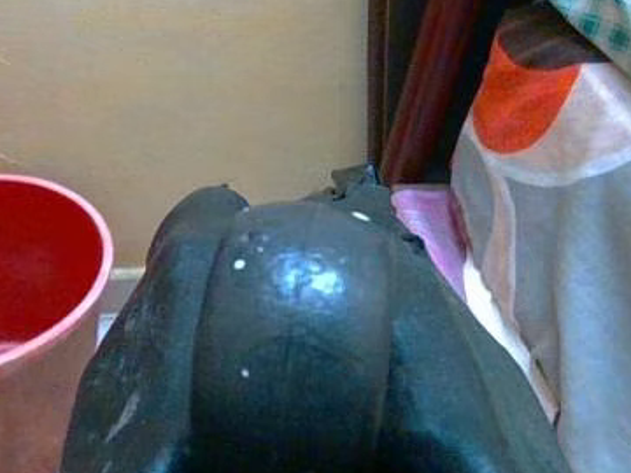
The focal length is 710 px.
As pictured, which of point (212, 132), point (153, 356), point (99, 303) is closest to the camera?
point (153, 356)

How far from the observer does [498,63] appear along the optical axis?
0.602 m

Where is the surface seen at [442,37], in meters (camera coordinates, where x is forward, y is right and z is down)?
(0.650, 0.114, -0.180)

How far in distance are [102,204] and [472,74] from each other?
461 mm

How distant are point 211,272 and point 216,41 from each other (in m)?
0.712

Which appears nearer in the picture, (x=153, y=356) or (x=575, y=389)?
(x=153, y=356)

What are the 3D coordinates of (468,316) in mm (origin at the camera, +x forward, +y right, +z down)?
(73, 15, 8)

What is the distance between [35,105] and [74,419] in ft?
2.496

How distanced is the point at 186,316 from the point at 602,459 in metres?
0.494

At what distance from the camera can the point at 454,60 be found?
25.92 inches

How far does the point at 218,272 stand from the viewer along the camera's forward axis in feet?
0.206

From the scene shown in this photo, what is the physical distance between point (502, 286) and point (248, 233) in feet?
1.861

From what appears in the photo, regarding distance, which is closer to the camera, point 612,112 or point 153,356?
point 153,356

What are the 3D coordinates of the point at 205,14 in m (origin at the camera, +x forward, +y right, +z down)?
(0.714, -0.112, -0.229)

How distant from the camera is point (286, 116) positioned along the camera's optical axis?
821 millimetres

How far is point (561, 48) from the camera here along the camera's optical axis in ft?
1.785

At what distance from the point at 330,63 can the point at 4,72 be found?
0.354 meters

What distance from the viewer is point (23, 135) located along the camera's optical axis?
2.541 feet

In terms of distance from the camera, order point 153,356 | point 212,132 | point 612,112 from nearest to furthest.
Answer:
1. point 153,356
2. point 612,112
3. point 212,132

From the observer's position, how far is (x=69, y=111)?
76.3 cm

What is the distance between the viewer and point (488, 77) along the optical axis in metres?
0.623

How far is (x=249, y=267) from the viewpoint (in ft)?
0.200
